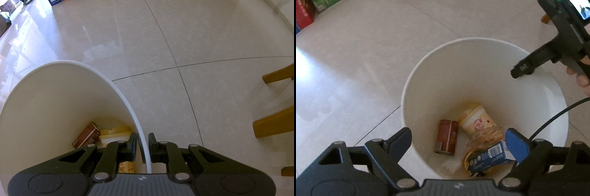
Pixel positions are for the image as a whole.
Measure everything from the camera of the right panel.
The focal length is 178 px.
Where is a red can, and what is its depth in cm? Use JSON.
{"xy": [446, 137], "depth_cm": 39.9}
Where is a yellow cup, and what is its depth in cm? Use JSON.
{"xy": [476, 119], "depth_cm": 40.9}
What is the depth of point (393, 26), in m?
0.646
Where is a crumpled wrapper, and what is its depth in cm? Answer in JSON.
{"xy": [487, 136], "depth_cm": 38.6}
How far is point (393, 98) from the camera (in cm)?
51.2
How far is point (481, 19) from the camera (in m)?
0.660
